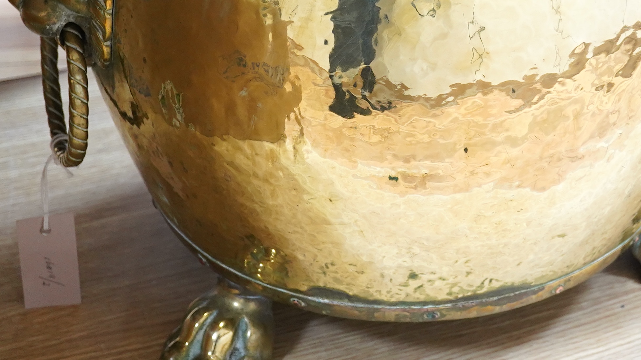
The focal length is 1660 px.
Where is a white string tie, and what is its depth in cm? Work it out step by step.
Location: (45, 181)
Edge pixels: (41, 234), (58, 135)
Size in pixels = √((58 - 41)² + (234 - 135)²) = 100 px
Real size ≈ 5.9 cm
Depth = focal length × real size / size in pixels = 1660 × 5.9 / 100 = 97.9 cm
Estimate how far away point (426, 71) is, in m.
0.796
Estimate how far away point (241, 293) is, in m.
0.931
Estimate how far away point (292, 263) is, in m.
0.873
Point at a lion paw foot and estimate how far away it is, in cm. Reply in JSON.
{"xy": [221, 342], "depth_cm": 92.9}
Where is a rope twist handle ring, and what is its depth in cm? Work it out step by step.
Location: (77, 95)
Edge pixels: (63, 27), (70, 166)
Size in pixels = √((70 - 63)² + (166 - 27)²) = 139 px
Real size ≈ 7.7 cm
Depth = focal length × real size / size in pixels = 1660 × 7.7 / 139 = 92.0 cm
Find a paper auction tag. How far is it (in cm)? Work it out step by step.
Location: (49, 261)
Edge pixels: (49, 215), (52, 306)
Size in pixels = √((52 - 49)² + (306 - 215)²) = 91 px
Real size ≈ 5.4 cm
Depth = focal length × real size / size in pixels = 1660 × 5.4 / 91 = 98.5 cm
